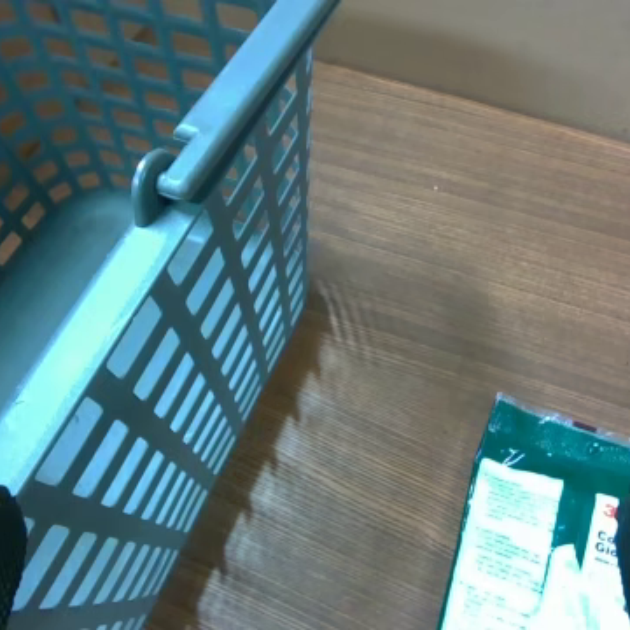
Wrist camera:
### How should I move, left or right, to get my gripper in line with the green packet at (555, 469)? Reply in plain English.
Right, that's it.

### Estimate how much forward motion is left before the fingertips come level with the green packet at (555, 469). Answer in meters. Reply in plain English.
The green packet at (555, 469) is 0.211 metres ahead.

### How far away from the viewer does the basket at (34, 175) sit (meters)? Reply in plain English.
0.444 metres from the camera.

### Lateral offset direction of the basket at (34, 175) relative to the TCP: left or right? Reply in plain English.
I'd say left.

